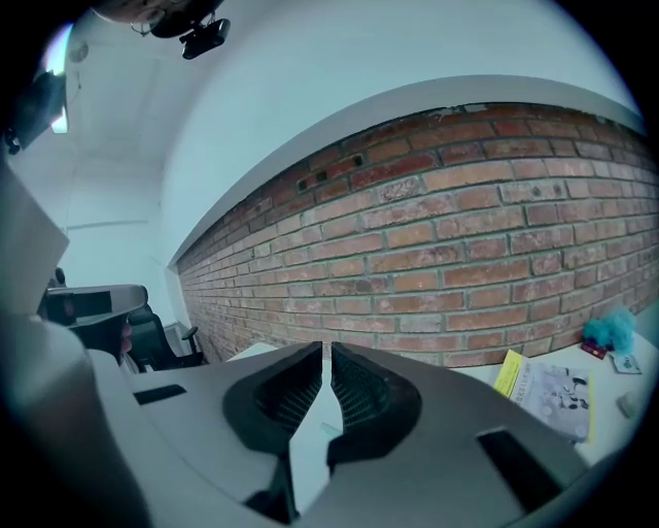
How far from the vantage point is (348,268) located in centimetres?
44.5

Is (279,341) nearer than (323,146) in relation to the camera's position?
No

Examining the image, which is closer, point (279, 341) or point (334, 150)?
point (334, 150)

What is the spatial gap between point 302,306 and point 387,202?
438mm

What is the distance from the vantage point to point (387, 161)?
1.120 ft

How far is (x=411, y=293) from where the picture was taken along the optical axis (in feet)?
1.20

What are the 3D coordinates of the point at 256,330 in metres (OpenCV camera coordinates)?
(-0.360, 0.321, 0.750)

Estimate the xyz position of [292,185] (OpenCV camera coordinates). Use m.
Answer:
(-0.113, -0.295, 0.499)

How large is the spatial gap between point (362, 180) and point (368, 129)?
161mm

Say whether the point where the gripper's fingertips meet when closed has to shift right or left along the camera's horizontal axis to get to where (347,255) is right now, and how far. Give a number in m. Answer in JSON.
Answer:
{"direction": "right", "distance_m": 0.071}

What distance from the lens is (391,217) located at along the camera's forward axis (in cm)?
36.4

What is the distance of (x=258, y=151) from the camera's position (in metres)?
0.37

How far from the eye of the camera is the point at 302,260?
1.728ft

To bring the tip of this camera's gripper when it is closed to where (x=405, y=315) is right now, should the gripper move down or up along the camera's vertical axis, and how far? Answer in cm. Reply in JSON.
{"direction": "down", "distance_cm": 6.9}

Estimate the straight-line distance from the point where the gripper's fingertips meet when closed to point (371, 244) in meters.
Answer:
0.34

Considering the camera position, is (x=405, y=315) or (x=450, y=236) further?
(x=405, y=315)

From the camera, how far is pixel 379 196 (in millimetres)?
370

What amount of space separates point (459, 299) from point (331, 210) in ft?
1.38

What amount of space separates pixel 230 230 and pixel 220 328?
0.80 m

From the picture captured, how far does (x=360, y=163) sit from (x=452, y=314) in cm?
46.4

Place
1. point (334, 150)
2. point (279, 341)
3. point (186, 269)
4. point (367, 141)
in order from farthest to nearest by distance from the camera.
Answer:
1. point (186, 269)
2. point (279, 341)
3. point (334, 150)
4. point (367, 141)

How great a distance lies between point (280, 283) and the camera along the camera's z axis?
0.60 meters

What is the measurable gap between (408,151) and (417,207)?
15.2cm

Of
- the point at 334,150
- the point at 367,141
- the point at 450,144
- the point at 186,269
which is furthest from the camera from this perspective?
the point at 186,269

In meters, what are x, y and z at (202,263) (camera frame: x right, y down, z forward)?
(-0.975, -0.047, 1.047)

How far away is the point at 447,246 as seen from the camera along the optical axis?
308 mm

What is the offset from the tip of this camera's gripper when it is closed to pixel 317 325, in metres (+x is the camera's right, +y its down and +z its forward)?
(-0.020, 0.146, 0.428)
